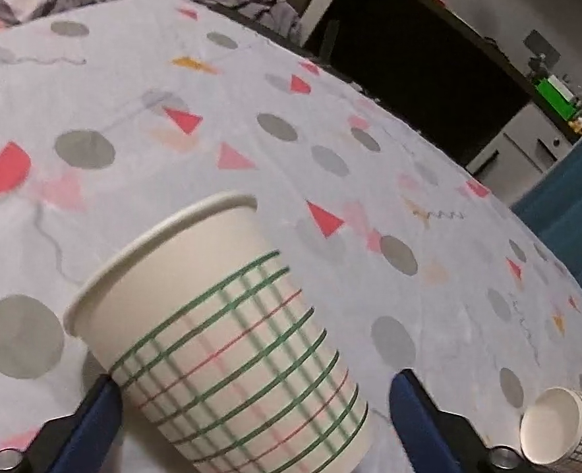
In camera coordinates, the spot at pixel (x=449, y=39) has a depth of 1.16 m.
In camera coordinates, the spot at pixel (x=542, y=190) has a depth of 1.11 m.
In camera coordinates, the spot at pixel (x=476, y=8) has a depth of 1.38 m.
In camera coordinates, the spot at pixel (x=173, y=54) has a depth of 0.29 m.
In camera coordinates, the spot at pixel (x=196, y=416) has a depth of 0.09 m.
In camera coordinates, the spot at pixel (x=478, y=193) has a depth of 0.44 m.
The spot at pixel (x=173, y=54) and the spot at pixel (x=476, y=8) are 1.64 m apart.
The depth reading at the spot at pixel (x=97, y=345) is 0.09 m.
